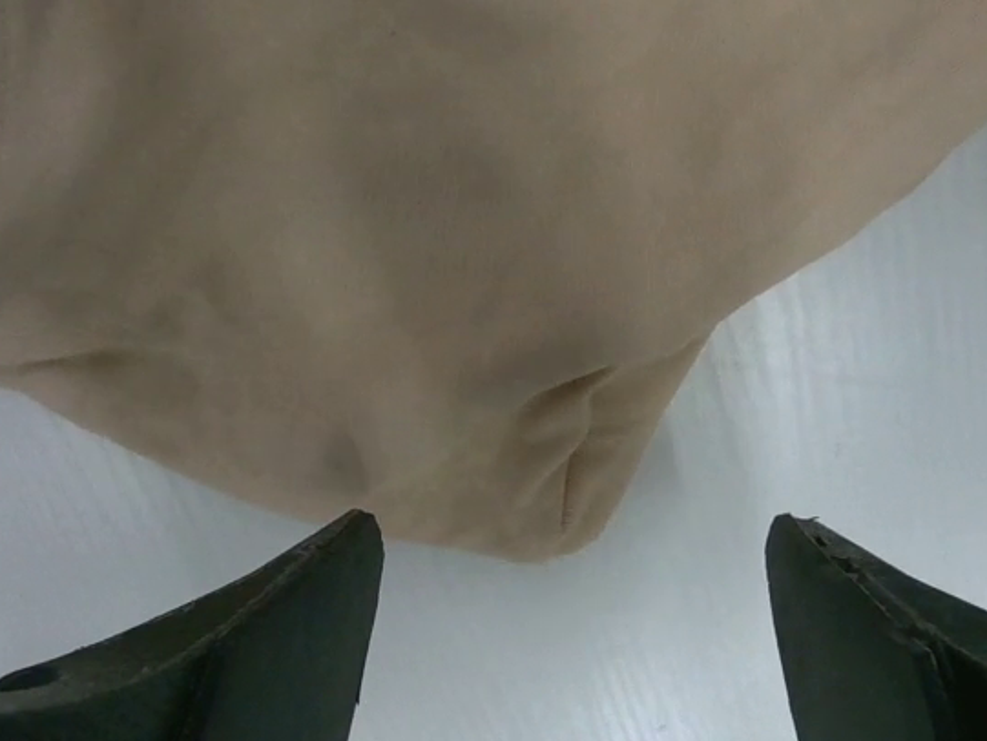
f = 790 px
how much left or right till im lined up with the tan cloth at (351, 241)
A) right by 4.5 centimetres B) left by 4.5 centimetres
B) left by 4.5 centimetres
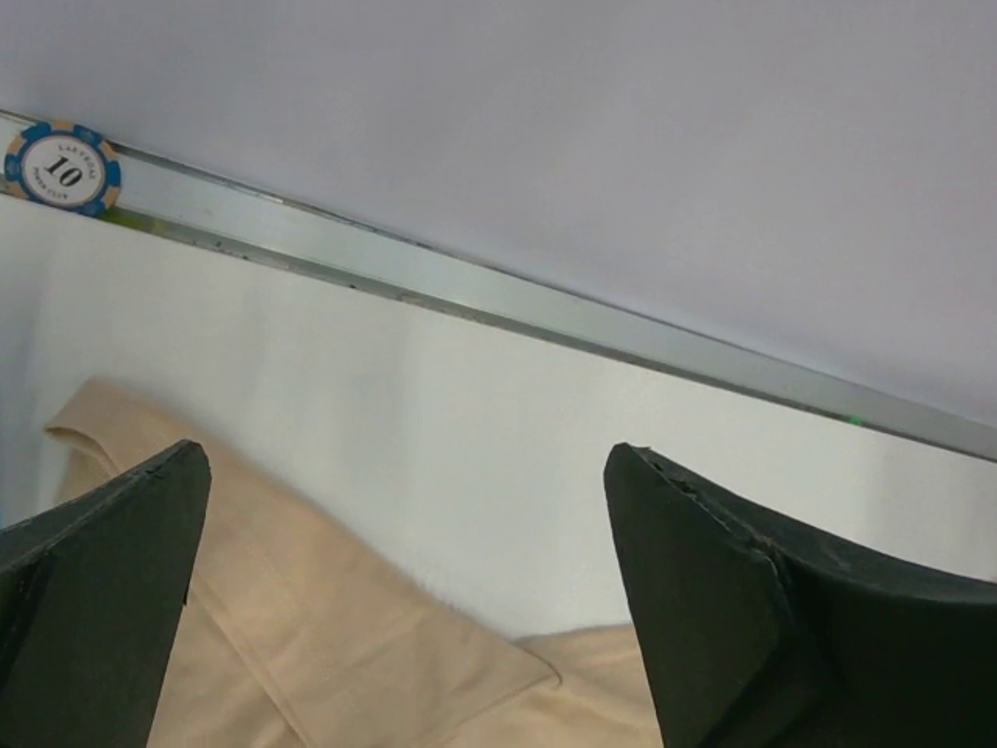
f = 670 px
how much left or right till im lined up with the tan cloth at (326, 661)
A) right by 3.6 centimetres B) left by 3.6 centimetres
B) left by 3.6 centimetres
